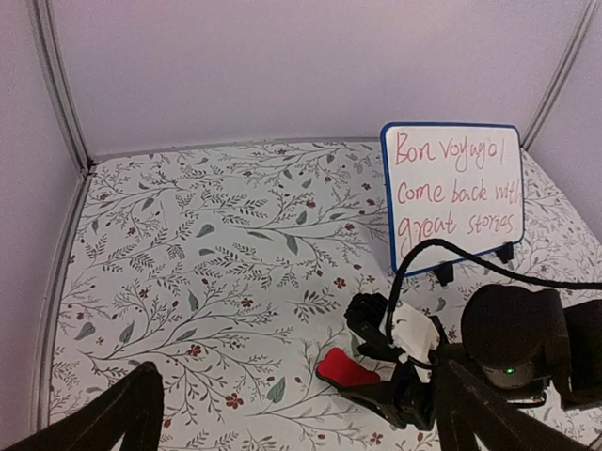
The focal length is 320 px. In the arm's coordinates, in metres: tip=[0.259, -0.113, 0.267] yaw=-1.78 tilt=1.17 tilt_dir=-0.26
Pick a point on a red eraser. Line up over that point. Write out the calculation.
Red eraser: at (337, 368)
Going straight down, the gripper lands at: (268, 433)
Gap right in the picture: about 0.073 m
Gap up in the picture: about 0.073 m
Picture right, in the arm's axes = (cos(yaw), sin(yaw)) = (cos(-1.78), sin(-1.78)) = (-0.208, -0.978)
Picture up, in the arm's axes = (-sin(yaw), cos(yaw)) = (0.978, -0.208)
Move = gap right * picture right + gap up * picture up = 0.073 * (-0.208, -0.978) + 0.073 * (0.978, -0.208) = (0.056, -0.087) m
New position = tip + move = (0.259, -0.113) + (0.056, -0.087) = (0.315, -0.200) m
Length of the move = sqrt(0.056^2 + (-0.087)^2) = 0.103 m
Already lined up (within 0.02 m)? 0.103 >= 0.02, so no
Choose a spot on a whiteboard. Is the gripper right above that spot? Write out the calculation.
Whiteboard: at (452, 174)
Going straight down, the gripper lands at: (268, 433)
Gap right in the picture: about 0.244 m
Gap up in the picture: about 0.314 m
Picture right, in the arm's axes = (cos(yaw), sin(yaw)) = (cos(-1.78), sin(-1.78)) = (-0.208, -0.978)
Picture up, in the arm's axes = (-sin(yaw), cos(yaw)) = (0.978, -0.208)
Move = gap right * picture right + gap up * picture up = 0.244 * (-0.208, -0.978) + 0.314 * (0.978, -0.208) = (0.256, -0.304) m
New position = tip + move = (0.259, -0.113) + (0.256, -0.304) = (0.515, -0.417) m
Length of the move = sqrt(0.256^2 + (-0.304)^2) = 0.397 m
Lined up (within 0.02 m)? 0.397 >= 0.02, so no
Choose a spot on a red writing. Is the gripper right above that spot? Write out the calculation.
Red writing: at (434, 194)
Going straight down, the gripper lands at: (268, 433)
Gap right in the picture: about 0.211 m
Gap up in the picture: about 0.285 m
Picture right, in the arm's axes = (cos(yaw), sin(yaw)) = (cos(-1.78), sin(-1.78)) = (-0.208, -0.978)
Picture up, in the arm's axes = (-sin(yaw), cos(yaw)) = (0.978, -0.208)
Move = gap right * picture right + gap up * picture up = 0.211 * (-0.208, -0.978) + 0.285 * (0.978, -0.208) = (0.235, -0.266) m
New position = tip + move = (0.259, -0.113) + (0.235, -0.266) = (0.494, -0.379) m
Length of the move = sqrt(0.235^2 + (-0.266)^2) = 0.355 m
Lined up (within 0.02 m)? 0.355 >= 0.02, so no
